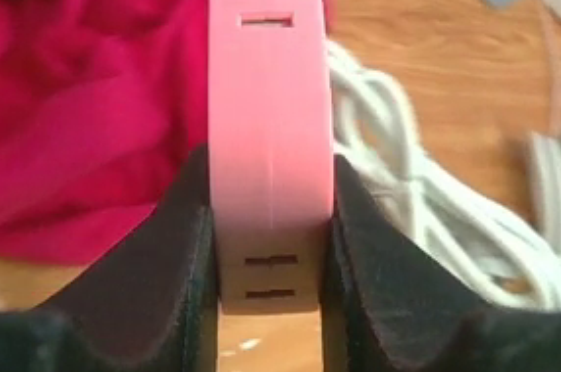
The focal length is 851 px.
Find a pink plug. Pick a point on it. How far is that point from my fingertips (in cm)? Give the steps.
Where the fingertips would meet: pixel (278, 171), depth ≈ 14.9 cm
Pink plug: pixel (270, 67), depth ≈ 11.2 cm
Forward = object depth − fingertip depth = 11.2 − 14.9 = -3.7 cm
Right of the fingertips ≈ -0.1 cm
Down from the fingertips ≈ -1.8 cm
Distance = √(forward² + right² + down²) = √((-3.7)² + (-0.1)² + (-1.8)²) = 4.1 cm
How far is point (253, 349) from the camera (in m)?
0.31
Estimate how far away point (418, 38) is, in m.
0.50
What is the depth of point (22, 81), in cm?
27.6
